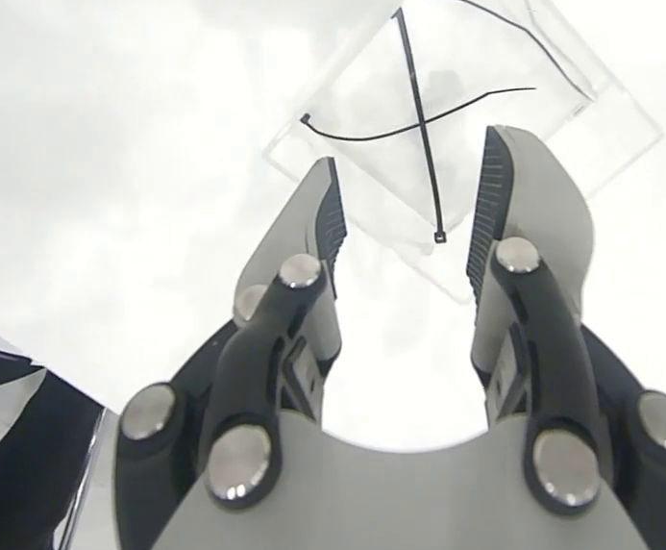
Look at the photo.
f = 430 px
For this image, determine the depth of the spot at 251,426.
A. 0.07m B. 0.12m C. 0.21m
A
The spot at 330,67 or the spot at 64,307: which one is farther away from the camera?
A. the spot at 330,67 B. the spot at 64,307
B
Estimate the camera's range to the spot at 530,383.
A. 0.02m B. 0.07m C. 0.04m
B
